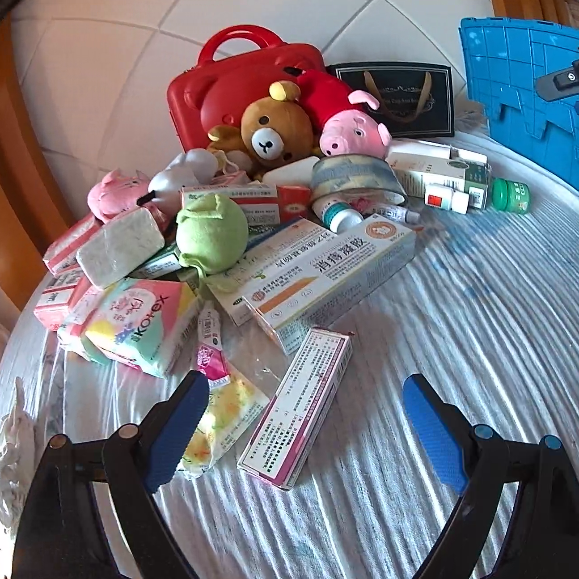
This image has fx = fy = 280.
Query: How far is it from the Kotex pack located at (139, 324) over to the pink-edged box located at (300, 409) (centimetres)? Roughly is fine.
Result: approx. 13 cm
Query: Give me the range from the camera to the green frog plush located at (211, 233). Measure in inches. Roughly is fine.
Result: approx. 8 in
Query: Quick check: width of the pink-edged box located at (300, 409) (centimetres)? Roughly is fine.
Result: approx. 3 cm
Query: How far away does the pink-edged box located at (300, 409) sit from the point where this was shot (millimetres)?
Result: approx. 141 mm
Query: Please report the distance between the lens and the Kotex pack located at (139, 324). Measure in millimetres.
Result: approx. 176 mm
